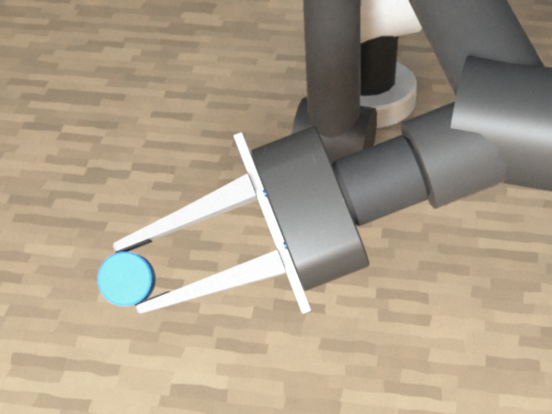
Let me check the distance from the spot at pixel (373, 105) to the cylinder at (126, 279). Use centimeters.

The straight-line distance between the spot at pixel (373, 105) and the cylinder at (126, 279) is 78.6 cm.

hey which is further back, the spot at pixel (313, 216) or the spot at pixel (373, 105)

In terms of distance to the camera, between the spot at pixel (313, 216) and the spot at pixel (373, 105) the larger belongs to the spot at pixel (373, 105).

How far is the spot at pixel (402, 119) from the spot at pixel (181, 279) (centimeters)?

The straight-line distance between the spot at pixel (402, 119) and the spot at pixel (181, 279) is 40.2 cm.

Of the spot at pixel (181, 279) and the spot at pixel (238, 201), which lies nearer to the camera?

For the spot at pixel (181, 279) versus the spot at pixel (238, 201), closer to the camera is the spot at pixel (238, 201).

Along the viewing direction, how far away is the cylinder at (126, 279) (centimeters)?

The scene depth at the cylinder at (126, 279) is 68.1 cm.

Could you check which is nearer to the camera, the spot at pixel (402, 119) or the spot at pixel (435, 162)?

Of the two, the spot at pixel (402, 119) and the spot at pixel (435, 162), the one nearest the camera is the spot at pixel (435, 162).

